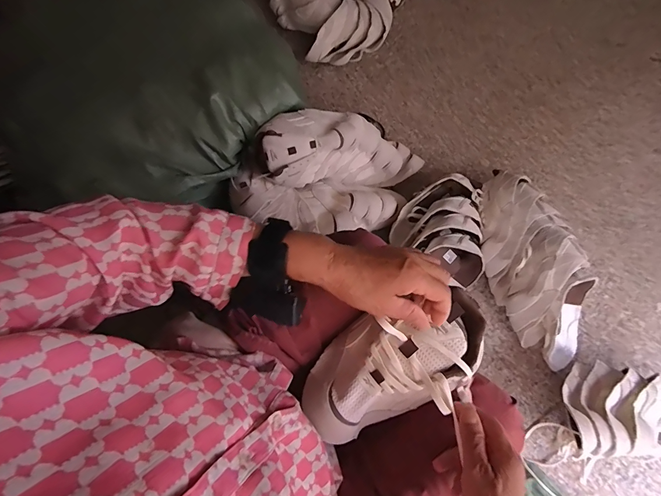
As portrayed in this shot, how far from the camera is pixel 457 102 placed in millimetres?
1036

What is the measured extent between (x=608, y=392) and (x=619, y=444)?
0.302 ft

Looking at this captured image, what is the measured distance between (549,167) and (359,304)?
0.895 m

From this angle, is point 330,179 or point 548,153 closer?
point 330,179

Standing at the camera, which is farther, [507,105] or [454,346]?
[507,105]

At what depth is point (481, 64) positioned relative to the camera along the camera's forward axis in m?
1.082

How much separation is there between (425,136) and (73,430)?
3.262 feet

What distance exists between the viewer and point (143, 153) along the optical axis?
70.8 cm

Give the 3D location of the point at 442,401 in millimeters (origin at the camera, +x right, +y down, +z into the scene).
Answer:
(121, 164, 383)

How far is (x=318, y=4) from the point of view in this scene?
98.8 cm

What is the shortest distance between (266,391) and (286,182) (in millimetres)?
511

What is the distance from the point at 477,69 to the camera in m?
1.075

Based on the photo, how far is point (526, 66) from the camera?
42.44 inches

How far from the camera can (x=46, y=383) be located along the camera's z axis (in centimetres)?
20.6

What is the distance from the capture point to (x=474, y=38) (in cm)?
111.9

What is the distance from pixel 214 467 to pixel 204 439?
0.067 feet

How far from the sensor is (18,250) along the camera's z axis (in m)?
0.236

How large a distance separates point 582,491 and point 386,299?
790 millimetres

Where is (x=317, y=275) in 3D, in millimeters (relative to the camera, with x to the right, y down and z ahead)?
(-12, 25, 324)

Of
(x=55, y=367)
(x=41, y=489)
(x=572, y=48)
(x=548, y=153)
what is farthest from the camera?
(x=572, y=48)

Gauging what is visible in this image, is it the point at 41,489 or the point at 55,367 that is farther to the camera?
the point at 55,367

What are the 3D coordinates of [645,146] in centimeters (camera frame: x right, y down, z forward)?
(87.2, -28.1, 98.7)

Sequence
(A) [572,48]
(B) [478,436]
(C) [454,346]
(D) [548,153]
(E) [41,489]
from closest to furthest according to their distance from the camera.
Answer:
(E) [41,489] < (B) [478,436] < (C) [454,346] < (D) [548,153] < (A) [572,48]
